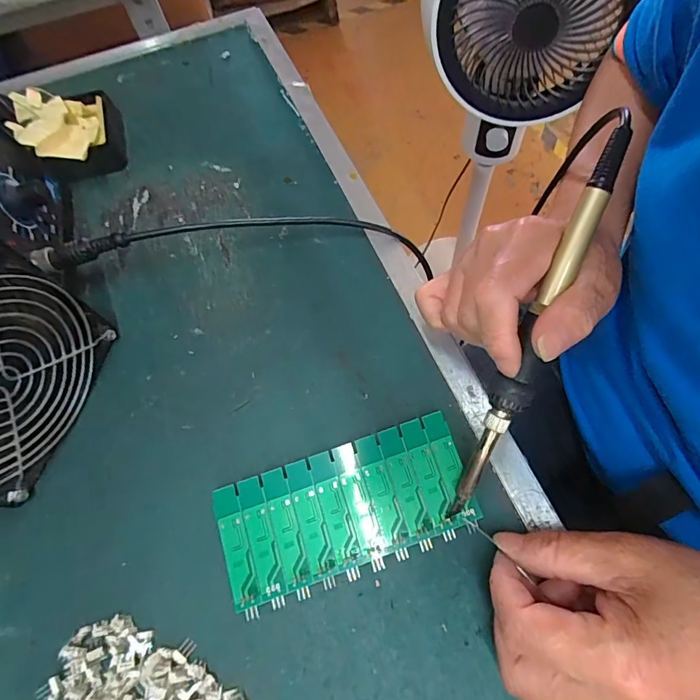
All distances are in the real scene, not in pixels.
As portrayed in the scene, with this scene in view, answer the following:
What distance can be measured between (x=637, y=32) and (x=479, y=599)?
371 millimetres

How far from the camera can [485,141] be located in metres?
0.680

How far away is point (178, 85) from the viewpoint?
1.419 feet

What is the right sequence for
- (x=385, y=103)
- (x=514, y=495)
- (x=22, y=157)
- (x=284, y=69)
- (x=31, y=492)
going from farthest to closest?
(x=385, y=103) > (x=284, y=69) > (x=22, y=157) > (x=31, y=492) > (x=514, y=495)

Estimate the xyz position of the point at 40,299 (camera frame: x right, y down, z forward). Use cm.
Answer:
(-16.5, -2.9, 25.7)

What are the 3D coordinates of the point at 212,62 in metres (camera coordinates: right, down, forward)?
(-0.130, -0.277, 0.433)

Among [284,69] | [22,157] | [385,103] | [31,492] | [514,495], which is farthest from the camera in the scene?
[385,103]

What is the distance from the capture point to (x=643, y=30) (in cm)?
27.4

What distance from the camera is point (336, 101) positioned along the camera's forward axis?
1444mm

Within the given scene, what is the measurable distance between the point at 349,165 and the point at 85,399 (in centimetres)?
25.3

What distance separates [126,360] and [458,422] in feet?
0.731

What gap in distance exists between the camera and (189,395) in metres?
0.303

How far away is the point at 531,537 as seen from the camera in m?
0.222

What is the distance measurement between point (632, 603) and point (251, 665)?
184 millimetres

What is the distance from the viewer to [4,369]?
0.248 metres

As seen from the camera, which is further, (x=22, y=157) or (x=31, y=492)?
(x=22, y=157)

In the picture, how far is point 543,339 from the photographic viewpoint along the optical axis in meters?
0.193

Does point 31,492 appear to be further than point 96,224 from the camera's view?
No

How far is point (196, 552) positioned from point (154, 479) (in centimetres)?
5.0

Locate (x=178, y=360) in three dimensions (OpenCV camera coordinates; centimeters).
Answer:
(-11.4, 0.6, 31.3)

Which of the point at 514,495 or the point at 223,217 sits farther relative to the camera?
the point at 223,217

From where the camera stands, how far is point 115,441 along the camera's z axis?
0.966 ft

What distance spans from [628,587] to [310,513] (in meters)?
0.157
